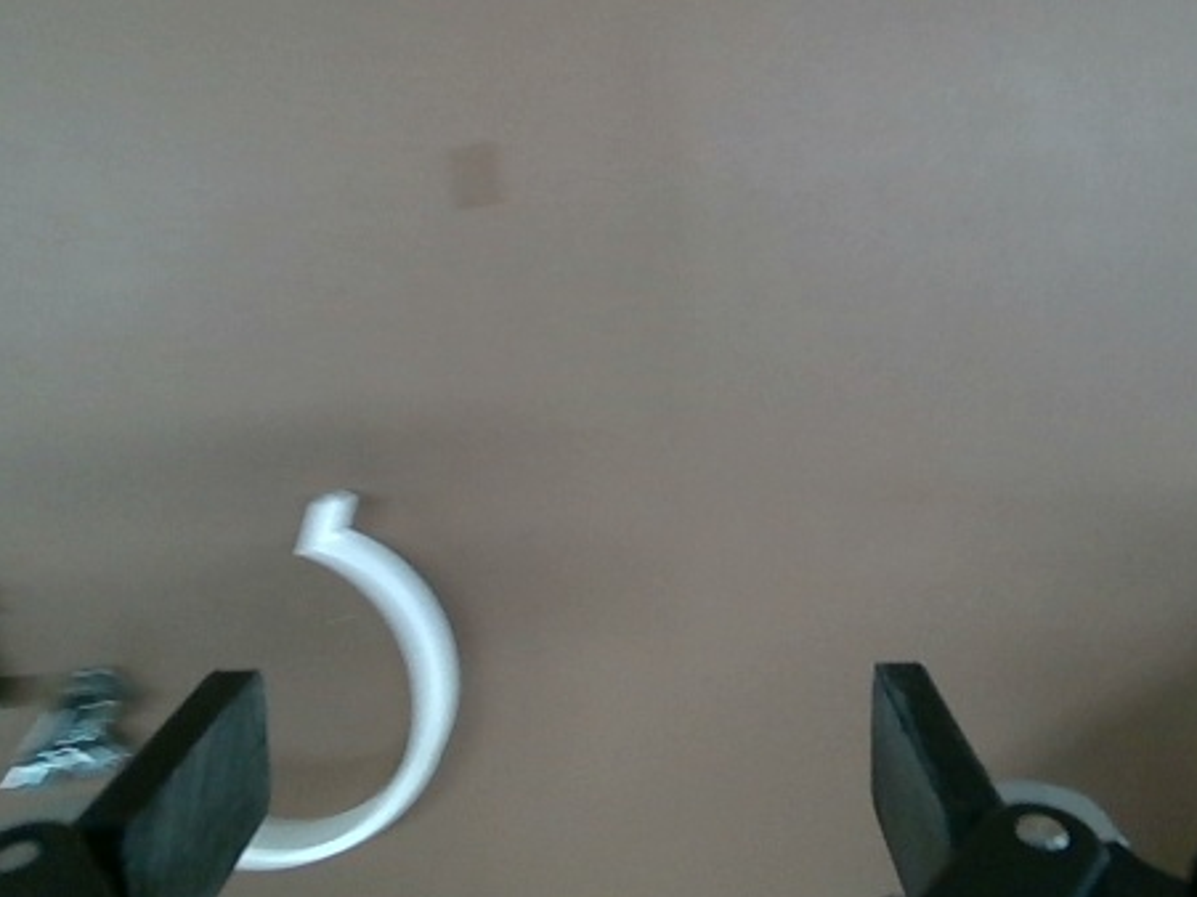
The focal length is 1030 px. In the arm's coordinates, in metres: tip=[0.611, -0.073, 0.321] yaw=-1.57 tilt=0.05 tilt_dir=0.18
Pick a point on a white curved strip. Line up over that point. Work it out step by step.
White curved strip: pixel (287, 845)
Spot straight below the gripper: (626, 407)
Error right in the picture ≈ -0.165 m
Error up in the picture ≈ -0.204 m
Picture right, in the arm's axes = (cos(yaw), sin(yaw)) = (cos(-1.57), sin(-1.57)) = (0.001, -1.000)
Picture up, in the arm's axes = (-sin(yaw), cos(yaw)) = (1.000, 0.001)
Move = error right × picture right + error up × picture up = -0.165 × (0.001, -1.000) + (-0.204) × (1.000, 0.001) = (-0.204, 0.165) m
New position = tip + move = (0.611, -0.073) + (-0.204, 0.165) = (0.407, 0.092) m
Distance to move = √((-0.204)² + 0.165²) = 0.262 m
Lined up to begin with (within 0.02 m)? 0.262 ≥ 0.02, so no
